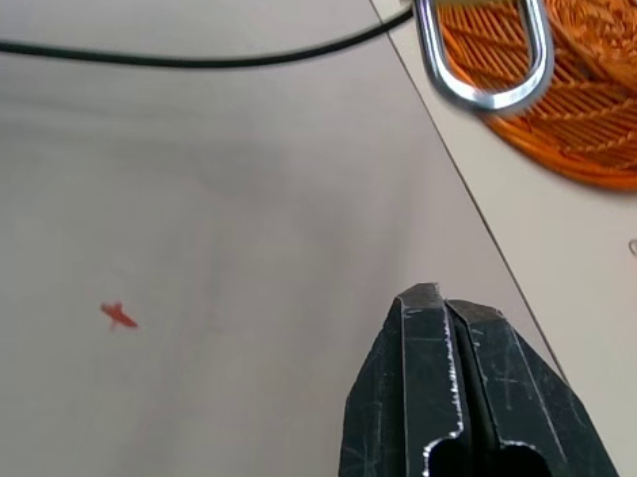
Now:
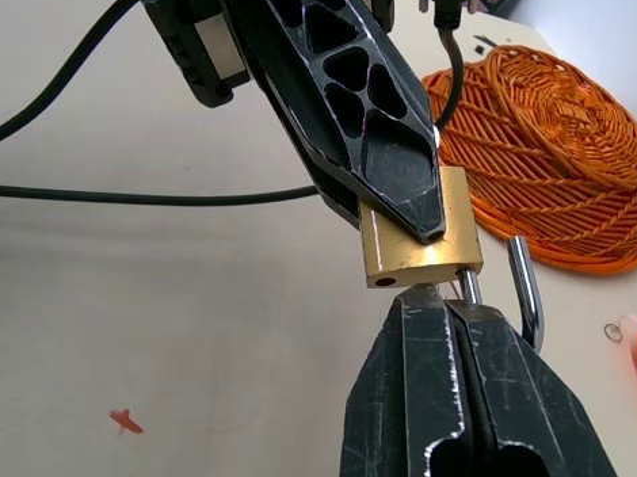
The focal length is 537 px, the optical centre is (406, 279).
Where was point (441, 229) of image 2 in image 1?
moved
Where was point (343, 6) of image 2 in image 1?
moved
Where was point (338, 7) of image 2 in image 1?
moved
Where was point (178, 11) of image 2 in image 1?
moved
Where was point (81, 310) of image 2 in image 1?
[65, 201]
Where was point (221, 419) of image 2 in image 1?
[223, 318]
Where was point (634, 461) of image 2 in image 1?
out of view
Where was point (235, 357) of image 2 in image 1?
[236, 255]
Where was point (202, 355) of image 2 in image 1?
[200, 252]
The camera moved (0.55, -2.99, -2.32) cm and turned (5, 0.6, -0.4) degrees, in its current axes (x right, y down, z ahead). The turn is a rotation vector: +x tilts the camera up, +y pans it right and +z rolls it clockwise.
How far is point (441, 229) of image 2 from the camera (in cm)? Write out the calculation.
In image 1: it moved, so can't triangulate
Estimated depth ≈ 10.0 cm
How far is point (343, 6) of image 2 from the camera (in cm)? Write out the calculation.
In image 1: it moved, so can't triangulate
Estimated depth ≈ 10.6 cm
